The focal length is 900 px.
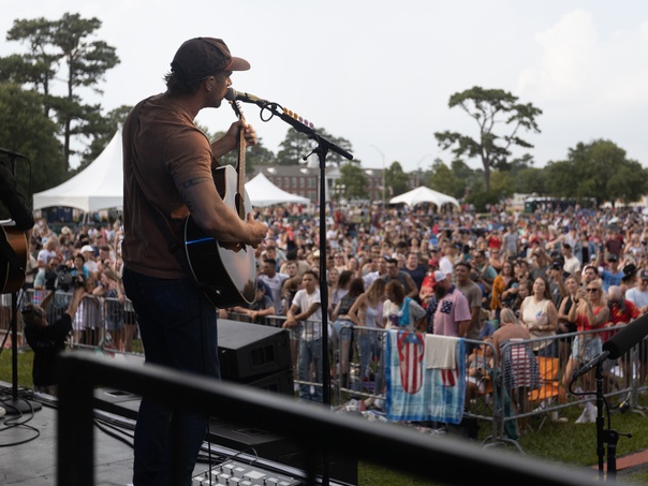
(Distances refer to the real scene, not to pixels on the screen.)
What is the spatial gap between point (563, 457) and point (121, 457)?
4661mm

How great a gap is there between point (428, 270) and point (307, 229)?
20.8 metres

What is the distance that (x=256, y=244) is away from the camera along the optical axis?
344 centimetres

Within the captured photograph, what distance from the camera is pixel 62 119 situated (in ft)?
204

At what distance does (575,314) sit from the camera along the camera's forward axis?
10082 mm

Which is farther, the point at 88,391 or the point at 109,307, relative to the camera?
the point at 109,307

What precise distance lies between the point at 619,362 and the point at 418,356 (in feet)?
8.69

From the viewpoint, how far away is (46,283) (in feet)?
52.7

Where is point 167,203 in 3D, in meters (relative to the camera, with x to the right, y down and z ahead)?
(-0.57, -0.15, 3.33)

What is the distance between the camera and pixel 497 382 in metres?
8.29

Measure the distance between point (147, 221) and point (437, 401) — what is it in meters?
5.60

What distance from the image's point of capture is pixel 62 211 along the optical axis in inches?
2221

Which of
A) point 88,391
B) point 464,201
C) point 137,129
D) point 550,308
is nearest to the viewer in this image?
point 88,391

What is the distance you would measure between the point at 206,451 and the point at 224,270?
5.18ft

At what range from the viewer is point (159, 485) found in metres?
3.34

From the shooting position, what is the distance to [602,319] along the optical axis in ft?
31.8

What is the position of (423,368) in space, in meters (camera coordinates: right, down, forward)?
(0.96, 1.21, 8.61)

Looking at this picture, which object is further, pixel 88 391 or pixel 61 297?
pixel 61 297

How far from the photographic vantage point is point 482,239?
2484cm

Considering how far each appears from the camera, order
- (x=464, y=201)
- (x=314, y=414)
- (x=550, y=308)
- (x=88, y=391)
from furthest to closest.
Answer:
(x=464, y=201), (x=550, y=308), (x=88, y=391), (x=314, y=414)

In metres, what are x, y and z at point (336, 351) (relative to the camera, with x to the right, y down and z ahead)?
(0.14, 1.19, 9.95)

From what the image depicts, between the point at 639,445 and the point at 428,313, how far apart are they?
303 cm

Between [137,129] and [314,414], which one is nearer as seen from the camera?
[314,414]
